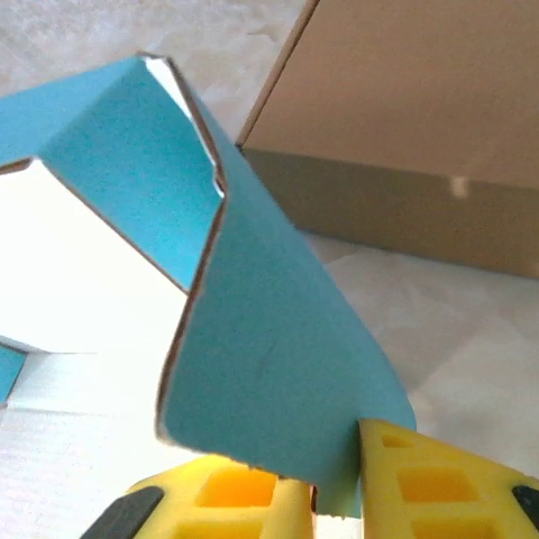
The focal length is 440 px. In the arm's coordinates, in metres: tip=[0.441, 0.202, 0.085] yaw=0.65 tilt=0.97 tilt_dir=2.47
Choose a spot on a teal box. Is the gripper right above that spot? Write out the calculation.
Teal box: at (274, 367)
Spot straight below the gripper: (338, 441)
Error right in the image ≈ 0.002 m
Error up in the image ≈ 0.006 m
Image right, in the arm's axes = (cos(yaw), sin(yaw)) = (cos(0.65), sin(0.65)) = (0.796, 0.605)
Image up, in the arm's axes = (-sin(yaw), cos(yaw)) = (-0.605, 0.796)
Move = error right × image right + error up × image up = 0.002 × (0.796, 0.605) + 0.006 × (-0.605, 0.796) = (-0.002, 0.006) m
New position = tip + move = (0.441, 0.202) + (-0.002, 0.006) = (0.439, 0.208) m
Distance to move = √((-0.002)² + 0.006²) = 0.006 m
Lined up (within 0.02 m)? 0.006 < 0.02, so yes
